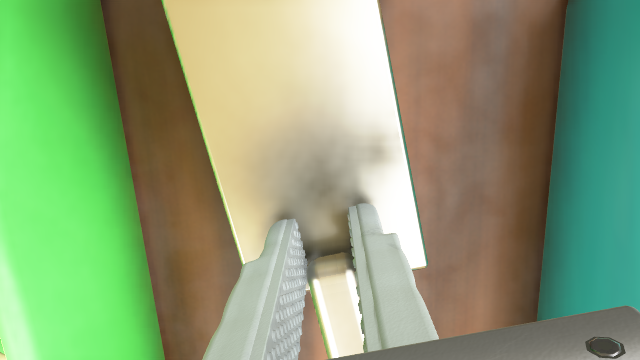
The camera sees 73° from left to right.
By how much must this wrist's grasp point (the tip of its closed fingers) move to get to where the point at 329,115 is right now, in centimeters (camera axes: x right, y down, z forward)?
(0.1, -5.0, -1.3)

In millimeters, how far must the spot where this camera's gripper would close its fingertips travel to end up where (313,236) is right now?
6

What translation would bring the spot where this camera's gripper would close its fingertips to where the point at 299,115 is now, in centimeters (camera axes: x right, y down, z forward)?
(-1.1, -5.0, -1.3)

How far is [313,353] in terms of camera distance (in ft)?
0.873

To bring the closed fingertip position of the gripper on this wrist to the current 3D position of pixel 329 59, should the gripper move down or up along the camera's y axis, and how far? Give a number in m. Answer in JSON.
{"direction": "up", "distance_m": 0.071}

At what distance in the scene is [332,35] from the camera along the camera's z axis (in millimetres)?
163

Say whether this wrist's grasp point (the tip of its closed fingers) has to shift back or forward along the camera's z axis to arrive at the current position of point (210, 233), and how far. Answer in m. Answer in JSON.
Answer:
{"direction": "forward", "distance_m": 0.063}

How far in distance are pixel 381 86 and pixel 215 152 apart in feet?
0.234

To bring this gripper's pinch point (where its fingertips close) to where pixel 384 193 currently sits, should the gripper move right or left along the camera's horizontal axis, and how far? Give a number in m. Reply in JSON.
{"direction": "right", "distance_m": 0.023}

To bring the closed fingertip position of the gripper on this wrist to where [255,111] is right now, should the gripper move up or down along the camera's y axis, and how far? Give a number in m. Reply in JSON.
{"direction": "up", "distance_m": 0.052}

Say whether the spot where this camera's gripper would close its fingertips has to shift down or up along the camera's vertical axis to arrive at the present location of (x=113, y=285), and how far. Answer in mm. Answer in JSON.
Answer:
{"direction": "down", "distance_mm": 26}

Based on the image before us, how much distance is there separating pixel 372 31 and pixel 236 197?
0.280 ft

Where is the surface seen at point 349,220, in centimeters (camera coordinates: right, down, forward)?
(1.2, 1.6, 17.4)

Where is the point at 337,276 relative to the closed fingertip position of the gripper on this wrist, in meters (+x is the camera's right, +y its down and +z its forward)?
(0.004, 0.013, -0.015)

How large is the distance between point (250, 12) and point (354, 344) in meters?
0.137

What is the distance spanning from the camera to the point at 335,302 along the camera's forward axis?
17.2 centimetres

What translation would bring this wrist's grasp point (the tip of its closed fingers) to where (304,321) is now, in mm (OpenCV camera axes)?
(-13, 60, 76)

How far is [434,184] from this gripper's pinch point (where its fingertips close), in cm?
8.2

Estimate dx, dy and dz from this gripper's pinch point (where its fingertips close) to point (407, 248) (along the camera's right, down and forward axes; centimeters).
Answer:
(3.4, 0.5, 0.1)

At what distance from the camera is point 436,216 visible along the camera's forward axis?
9.48 inches
